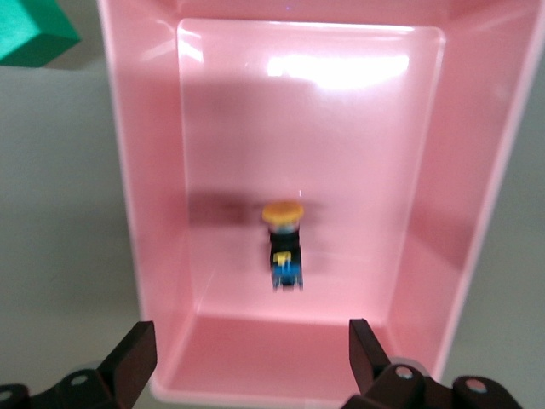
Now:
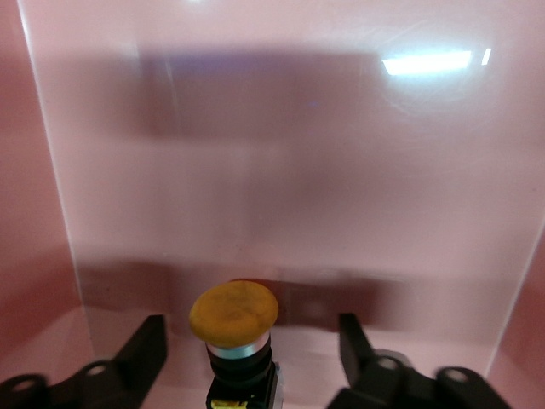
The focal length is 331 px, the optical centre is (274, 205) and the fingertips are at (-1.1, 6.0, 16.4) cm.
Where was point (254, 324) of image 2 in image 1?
[293, 215]
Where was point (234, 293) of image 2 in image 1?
[281, 204]
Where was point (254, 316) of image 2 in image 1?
[293, 211]
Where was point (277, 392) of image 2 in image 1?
[300, 263]
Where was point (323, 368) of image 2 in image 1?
[322, 250]
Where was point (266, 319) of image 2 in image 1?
[298, 216]
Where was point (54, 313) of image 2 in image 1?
[180, 227]
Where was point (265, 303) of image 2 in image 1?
[297, 207]
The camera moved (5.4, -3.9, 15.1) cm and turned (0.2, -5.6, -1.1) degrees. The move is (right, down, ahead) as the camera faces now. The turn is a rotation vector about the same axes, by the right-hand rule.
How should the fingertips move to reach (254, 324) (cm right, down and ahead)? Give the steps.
Match in image 1: (293, 215)
Lens distortion: small
Corrected for the turn = (293, 215) rotated by (-0.2, 5.6, 1.1) degrees = (326, 217)
Disparity in y = 217 - 324 = -107 px
Pixels from centre = 217 - 205 = 12 px
Depth = (focal length * move down - pixels from centre * move ahead) / disparity = (331 * (-3.9) - 12 * 15.1) / (-107) = (-1290.9 - 181.2) / (-107) = -1472.1 / (-107) = 13.8 cm
Right of the camera = (x - centre x) * depth / focal length = (254 - 274) * 13.8 / 331 = -0.8 cm
Down from the camera = (y - centre y) * depth / focal length = (324 - 205) * 13.8 / 331 = 5.0 cm
Offset = (right, down, depth) - fingertips = (-0.8, 5.0, 13.8) - (-1.1, 6.0, 16.4) = (0.3, -1.0, -2.6) cm
Would closing now pinch that exact spot? maybe
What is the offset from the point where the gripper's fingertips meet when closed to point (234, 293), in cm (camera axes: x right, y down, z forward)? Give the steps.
Match in image 1: (281, 204)
Lens distortion: small
Corrected for the turn = (281, 204) rotated by (-0.2, 5.6, 1.1) degrees = (314, 206)
Disparity in y = 206 - 293 = -87 px
Pixels from centre = 206 - 205 = 1 px
Depth = (focal length * move down - pixels from centre * move ahead) / disparity = (331 * (-3.9) - 1 * 15.1) / (-87) = (-1290.9 - 15.1) / (-87) = -1306 / (-87) = 15.0 cm
Right of the camera = (x - centre x) * depth / focal length = (234 - 274) * 15.0 / 331 = -1.8 cm
Down from the camera = (y - centre y) * depth / focal length = (293 - 205) * 15.0 / 331 = 4.0 cm
Offset = (right, down, depth) - fingertips = (-1.8, 4.0, 15.0) - (-1.1, 6.0, 16.4) = (-0.7, -2.0, -1.4) cm
Would closing now pinch that exact spot? no
